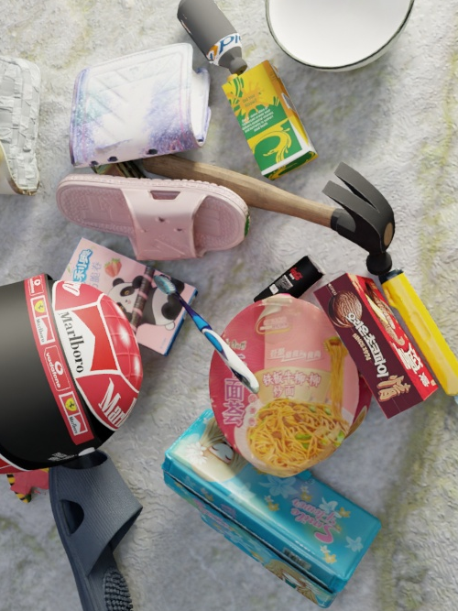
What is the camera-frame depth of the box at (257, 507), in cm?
93.3
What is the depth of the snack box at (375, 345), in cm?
83.0
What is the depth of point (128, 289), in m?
0.975
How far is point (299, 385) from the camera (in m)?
0.847
